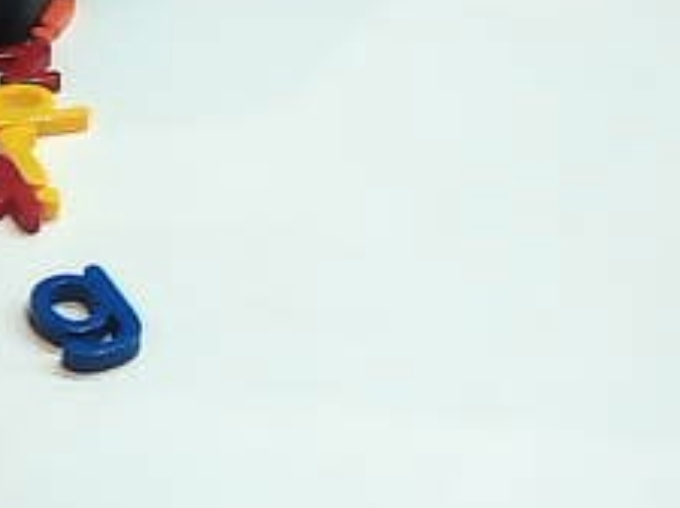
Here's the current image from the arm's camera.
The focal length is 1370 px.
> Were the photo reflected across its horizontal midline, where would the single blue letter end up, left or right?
Left.
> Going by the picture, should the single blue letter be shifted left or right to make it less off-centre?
Right.
